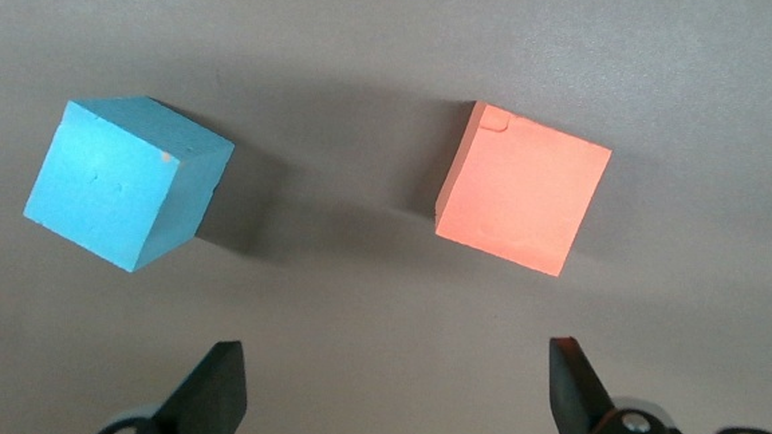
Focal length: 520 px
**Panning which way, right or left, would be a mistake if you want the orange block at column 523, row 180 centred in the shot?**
left

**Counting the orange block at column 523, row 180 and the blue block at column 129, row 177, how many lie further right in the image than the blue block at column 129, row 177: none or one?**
one

